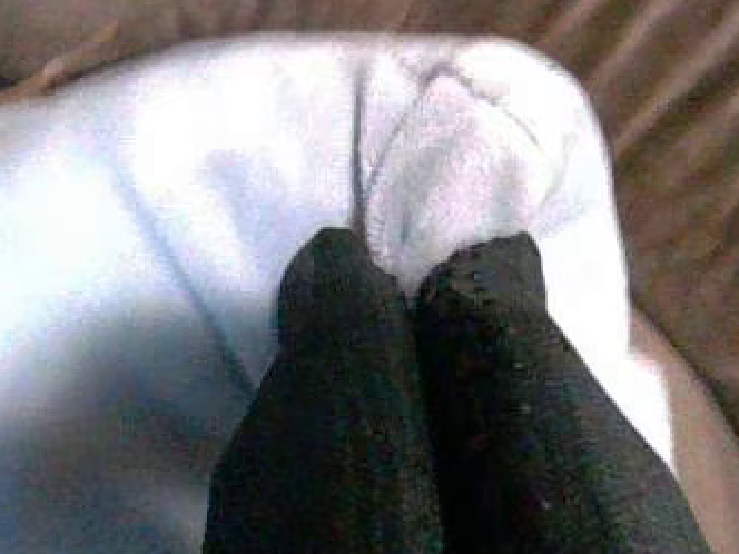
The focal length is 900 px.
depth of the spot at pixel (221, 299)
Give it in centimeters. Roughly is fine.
Approximately 11 centimeters
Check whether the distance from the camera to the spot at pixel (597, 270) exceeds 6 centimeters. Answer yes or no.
Yes
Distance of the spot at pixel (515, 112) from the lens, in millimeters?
Approximately 99 millimeters
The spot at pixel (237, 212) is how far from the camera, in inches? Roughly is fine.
Approximately 4 inches
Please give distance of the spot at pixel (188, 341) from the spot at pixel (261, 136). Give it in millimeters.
Approximately 26 millimeters
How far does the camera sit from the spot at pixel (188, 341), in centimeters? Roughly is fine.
Approximately 11 centimeters
